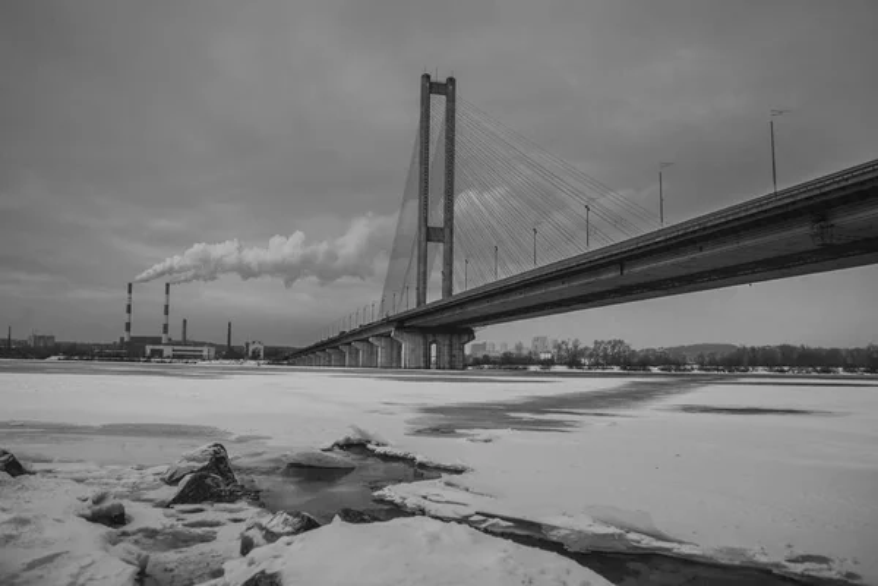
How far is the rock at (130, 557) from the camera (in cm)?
458.2
